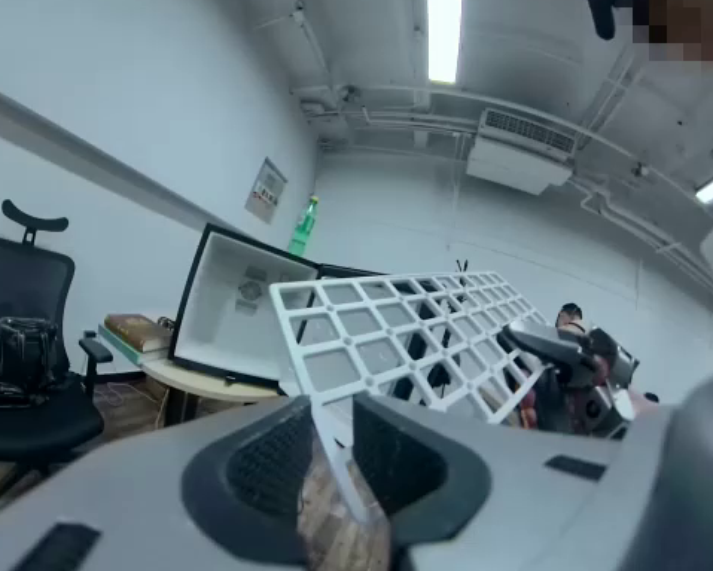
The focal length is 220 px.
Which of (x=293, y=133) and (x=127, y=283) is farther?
(x=293, y=133)

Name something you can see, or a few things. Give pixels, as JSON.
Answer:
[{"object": "shelf", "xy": [404, 330]}]

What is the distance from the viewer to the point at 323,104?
1.95 m

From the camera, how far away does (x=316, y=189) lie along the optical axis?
2.62 m

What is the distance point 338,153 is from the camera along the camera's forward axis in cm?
264.1

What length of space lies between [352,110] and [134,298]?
2586 mm

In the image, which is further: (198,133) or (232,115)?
(232,115)

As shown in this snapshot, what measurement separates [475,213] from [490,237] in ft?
0.96

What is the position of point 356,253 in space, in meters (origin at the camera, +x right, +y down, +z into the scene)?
(0.002, -0.342, 2.373)

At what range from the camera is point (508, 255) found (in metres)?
2.03

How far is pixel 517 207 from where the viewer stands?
2070 millimetres

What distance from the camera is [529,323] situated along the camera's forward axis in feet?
0.66

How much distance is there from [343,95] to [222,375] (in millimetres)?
2183

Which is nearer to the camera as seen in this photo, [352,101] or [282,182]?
[352,101]

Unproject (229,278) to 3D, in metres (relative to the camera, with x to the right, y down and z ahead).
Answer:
(-0.496, -0.026, 0.798)

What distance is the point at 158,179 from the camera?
38.93 inches

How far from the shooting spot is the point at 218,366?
61.0 cm

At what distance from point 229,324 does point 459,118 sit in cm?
252.2
